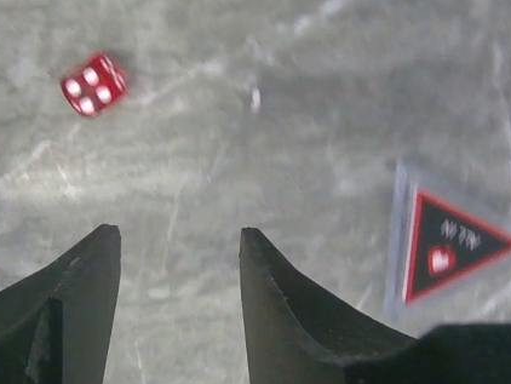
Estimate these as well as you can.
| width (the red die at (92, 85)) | 1.6 cm |
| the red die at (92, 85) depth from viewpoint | 18.2 cm |
